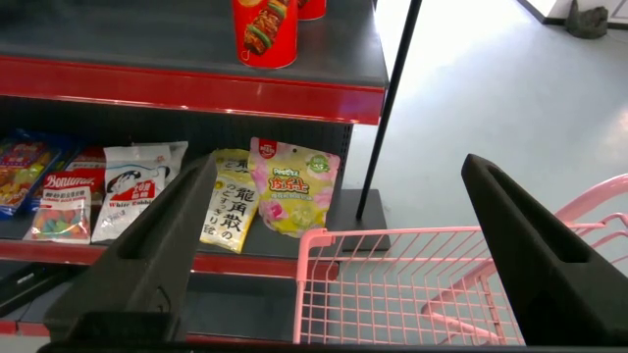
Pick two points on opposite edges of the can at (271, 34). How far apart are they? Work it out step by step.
Actual span ≈ 6.0 cm
Edges: (235, 34), (296, 34)
Span in the image = 296 - 235 = 61 px
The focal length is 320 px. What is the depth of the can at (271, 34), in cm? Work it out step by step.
Depth = focal length · actual span / span in the image = 320 · 6.0 / 61 = 31.5 cm
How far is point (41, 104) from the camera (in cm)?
77.7
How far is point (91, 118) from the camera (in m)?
0.794
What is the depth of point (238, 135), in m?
0.797
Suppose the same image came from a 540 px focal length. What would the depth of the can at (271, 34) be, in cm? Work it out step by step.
Depth = focal length · actual span / span in the image = 540 · 6.0 / 61 = 53.1 cm
